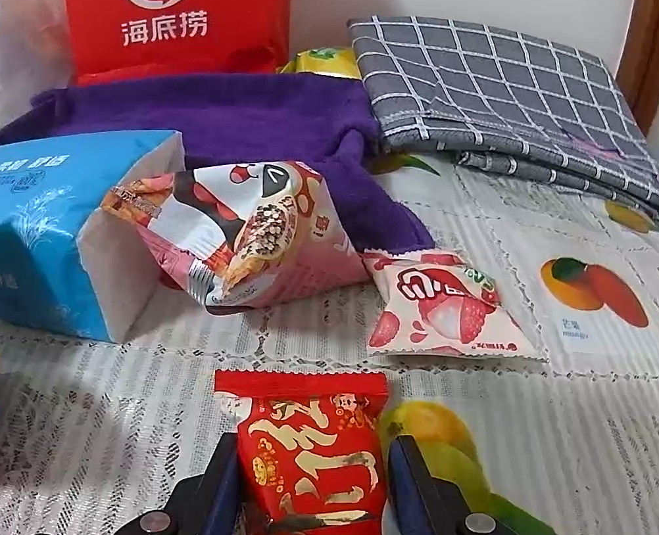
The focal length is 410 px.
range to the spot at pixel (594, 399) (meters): 0.142
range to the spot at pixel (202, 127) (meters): 0.320
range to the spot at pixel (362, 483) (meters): 0.090
